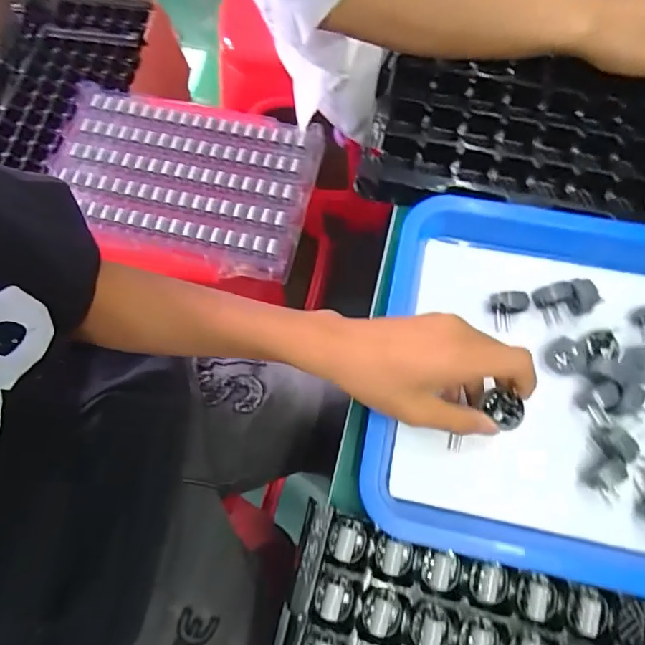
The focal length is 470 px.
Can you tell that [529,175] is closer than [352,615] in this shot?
No

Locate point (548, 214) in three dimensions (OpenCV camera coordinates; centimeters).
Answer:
(18.1, -8.6, 37.9)

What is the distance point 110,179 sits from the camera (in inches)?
26.54

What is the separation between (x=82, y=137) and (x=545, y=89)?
62.1 centimetres

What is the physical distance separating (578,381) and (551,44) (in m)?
0.26

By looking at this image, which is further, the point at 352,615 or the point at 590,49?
the point at 590,49

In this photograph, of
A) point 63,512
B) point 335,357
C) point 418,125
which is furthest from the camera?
point 418,125

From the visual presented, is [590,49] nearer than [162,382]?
Yes

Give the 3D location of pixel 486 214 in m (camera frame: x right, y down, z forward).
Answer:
(0.134, -0.088, 0.387)

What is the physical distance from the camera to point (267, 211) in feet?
2.14

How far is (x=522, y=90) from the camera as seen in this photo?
1.369 ft

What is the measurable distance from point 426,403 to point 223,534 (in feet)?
0.97

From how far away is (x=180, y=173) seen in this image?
67.2 cm

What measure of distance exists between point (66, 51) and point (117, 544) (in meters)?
0.86

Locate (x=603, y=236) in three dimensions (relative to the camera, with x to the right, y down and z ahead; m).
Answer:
(0.225, -0.069, 0.380)

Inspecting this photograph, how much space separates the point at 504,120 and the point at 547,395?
23.6 cm

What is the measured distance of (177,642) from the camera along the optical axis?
427 millimetres

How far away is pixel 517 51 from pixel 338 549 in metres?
0.40

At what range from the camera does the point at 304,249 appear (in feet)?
4.09

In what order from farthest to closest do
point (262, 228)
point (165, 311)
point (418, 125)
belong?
point (262, 228) > point (418, 125) > point (165, 311)

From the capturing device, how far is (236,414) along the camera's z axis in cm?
51.5

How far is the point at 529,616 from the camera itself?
1.031 ft

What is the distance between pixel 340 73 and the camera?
2.022ft
